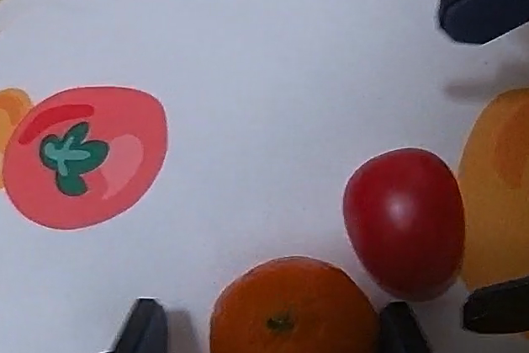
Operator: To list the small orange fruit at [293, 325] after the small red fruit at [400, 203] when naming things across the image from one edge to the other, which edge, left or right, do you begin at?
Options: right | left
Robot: right
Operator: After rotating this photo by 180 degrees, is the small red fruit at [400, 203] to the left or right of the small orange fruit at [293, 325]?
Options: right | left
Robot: left
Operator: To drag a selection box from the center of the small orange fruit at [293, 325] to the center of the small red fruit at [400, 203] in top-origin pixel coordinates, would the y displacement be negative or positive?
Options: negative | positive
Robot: negative
